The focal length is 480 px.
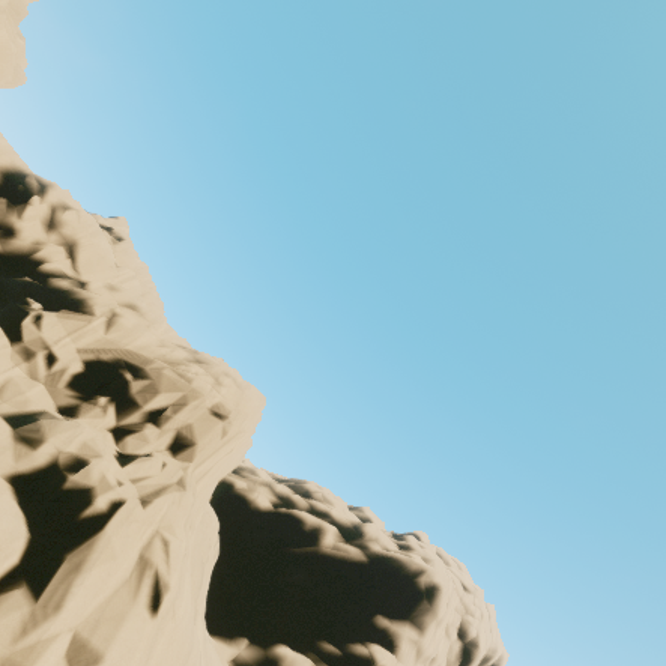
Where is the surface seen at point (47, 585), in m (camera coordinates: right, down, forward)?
(-5.59, 5.00, 10.37)

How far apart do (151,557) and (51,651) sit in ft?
10.4

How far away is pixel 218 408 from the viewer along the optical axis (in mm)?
21440

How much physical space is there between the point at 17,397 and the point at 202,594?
8392 mm

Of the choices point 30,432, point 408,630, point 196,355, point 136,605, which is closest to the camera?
point 136,605

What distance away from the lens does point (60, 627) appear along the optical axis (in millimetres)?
9805

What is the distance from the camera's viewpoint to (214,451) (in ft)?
65.8

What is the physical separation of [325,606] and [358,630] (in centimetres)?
233

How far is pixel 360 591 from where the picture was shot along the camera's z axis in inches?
1089

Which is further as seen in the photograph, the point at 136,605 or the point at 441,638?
the point at 441,638

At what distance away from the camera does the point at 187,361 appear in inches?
959

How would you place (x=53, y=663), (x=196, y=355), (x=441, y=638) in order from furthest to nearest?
(x=441, y=638), (x=196, y=355), (x=53, y=663)

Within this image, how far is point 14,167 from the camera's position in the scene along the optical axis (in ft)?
91.1

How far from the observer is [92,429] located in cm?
1656

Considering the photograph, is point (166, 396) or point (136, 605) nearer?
point (136, 605)

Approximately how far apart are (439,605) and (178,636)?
22305 millimetres

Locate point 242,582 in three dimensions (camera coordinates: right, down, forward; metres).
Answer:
(-4.56, 13.08, 26.29)

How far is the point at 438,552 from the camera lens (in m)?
38.0

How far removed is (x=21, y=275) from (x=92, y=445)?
42.0 ft

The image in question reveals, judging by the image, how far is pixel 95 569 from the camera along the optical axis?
11.1 meters

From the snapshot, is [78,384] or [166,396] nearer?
[78,384]

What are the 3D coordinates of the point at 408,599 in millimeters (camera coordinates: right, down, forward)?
(4620, 15769, 28642)

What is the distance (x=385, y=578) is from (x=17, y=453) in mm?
22112
